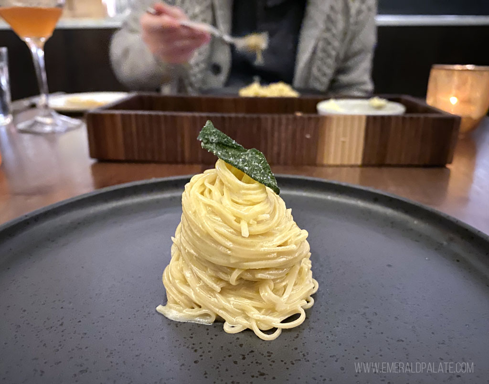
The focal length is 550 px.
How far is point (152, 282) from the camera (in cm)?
34.2
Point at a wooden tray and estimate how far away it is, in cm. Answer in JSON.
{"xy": [271, 132], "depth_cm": 47.3}
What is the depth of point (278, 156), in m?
0.484
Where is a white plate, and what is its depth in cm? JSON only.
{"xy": [357, 107], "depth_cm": 52.3}
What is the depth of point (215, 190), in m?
0.352
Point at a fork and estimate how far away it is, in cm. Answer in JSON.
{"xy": [220, 34], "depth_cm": 64.5}
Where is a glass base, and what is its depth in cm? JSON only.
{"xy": [49, 123], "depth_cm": 59.7}
